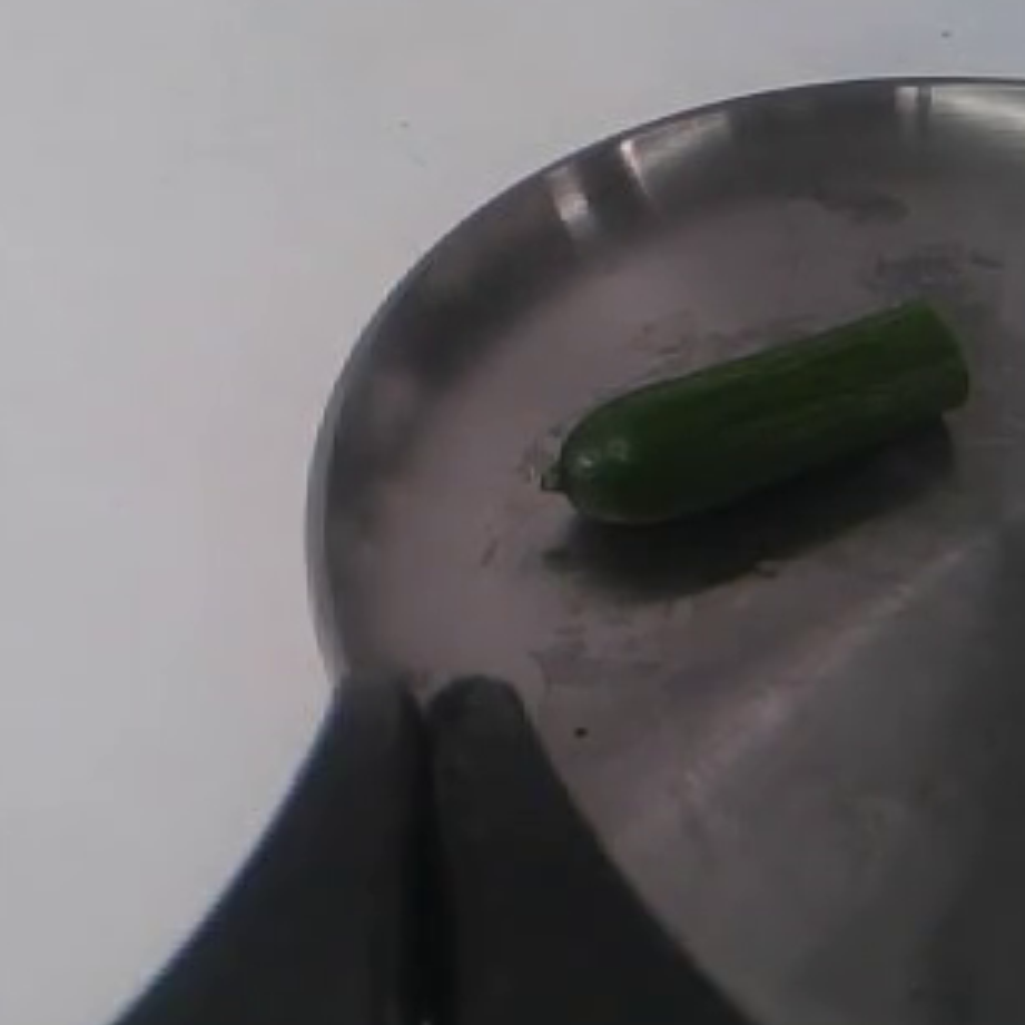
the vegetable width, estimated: 2.5 centimetres
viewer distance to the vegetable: 30.6 centimetres
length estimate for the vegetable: 8.6 centimetres
